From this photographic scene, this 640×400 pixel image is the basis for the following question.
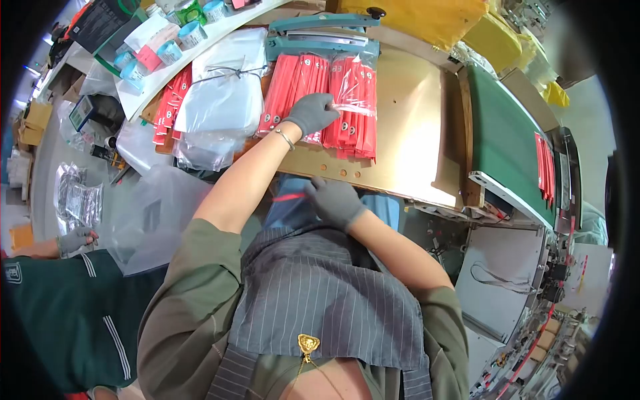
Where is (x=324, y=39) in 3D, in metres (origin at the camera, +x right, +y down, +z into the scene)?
(0.038, -0.417, 0.397)

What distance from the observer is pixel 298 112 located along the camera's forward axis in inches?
13.82

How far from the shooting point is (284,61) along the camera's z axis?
42.8 centimetres

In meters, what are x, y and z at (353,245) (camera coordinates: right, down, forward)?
(0.079, 0.079, 0.364)

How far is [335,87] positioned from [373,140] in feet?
0.489

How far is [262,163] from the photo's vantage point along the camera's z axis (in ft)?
0.948

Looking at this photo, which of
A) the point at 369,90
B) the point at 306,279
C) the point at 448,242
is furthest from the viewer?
the point at 448,242

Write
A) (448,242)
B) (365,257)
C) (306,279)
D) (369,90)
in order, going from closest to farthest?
(306,279)
(365,257)
(369,90)
(448,242)

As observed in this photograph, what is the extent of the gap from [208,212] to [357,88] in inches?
15.77

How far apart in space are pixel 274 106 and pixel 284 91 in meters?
0.046

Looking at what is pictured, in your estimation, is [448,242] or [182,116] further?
[448,242]

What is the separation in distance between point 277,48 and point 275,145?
0.336 meters

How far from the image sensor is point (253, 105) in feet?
1.339

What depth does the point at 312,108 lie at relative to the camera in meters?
0.350

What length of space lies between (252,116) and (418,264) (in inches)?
17.21

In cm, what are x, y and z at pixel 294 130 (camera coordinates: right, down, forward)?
(-2.6, -12.2, 33.1)

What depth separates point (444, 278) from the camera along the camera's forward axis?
11.27 inches

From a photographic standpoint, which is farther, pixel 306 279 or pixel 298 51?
pixel 298 51

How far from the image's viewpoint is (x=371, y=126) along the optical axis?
0.417 m

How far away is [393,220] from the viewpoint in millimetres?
495

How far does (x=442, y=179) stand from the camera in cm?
46.3

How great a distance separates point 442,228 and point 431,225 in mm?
104
